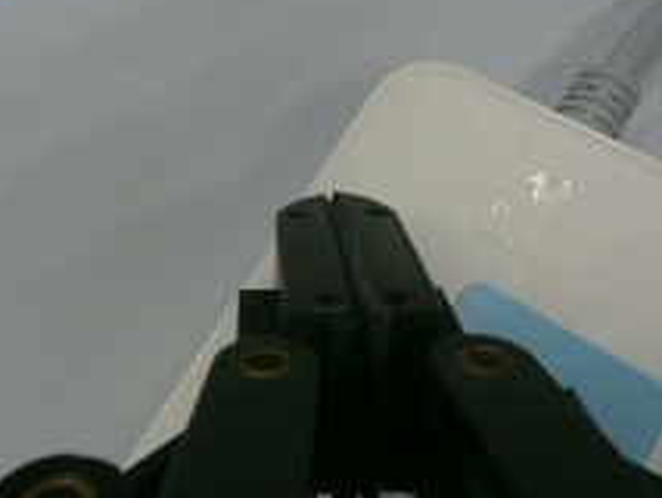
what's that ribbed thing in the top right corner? it's a grey cable with a ribbed sleeve where it meets the white object.
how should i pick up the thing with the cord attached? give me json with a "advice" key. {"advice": "grip it by its body near an edge, and don't lift or pull it by the cord"}
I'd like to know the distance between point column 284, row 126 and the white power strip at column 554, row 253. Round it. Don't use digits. seven centimetres
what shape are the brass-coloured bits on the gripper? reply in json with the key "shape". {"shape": "ring"}
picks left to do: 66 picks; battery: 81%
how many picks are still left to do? there are 66 picks left to do.
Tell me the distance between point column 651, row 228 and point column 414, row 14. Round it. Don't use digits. eight centimetres
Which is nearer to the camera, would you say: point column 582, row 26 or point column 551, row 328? point column 551, row 328
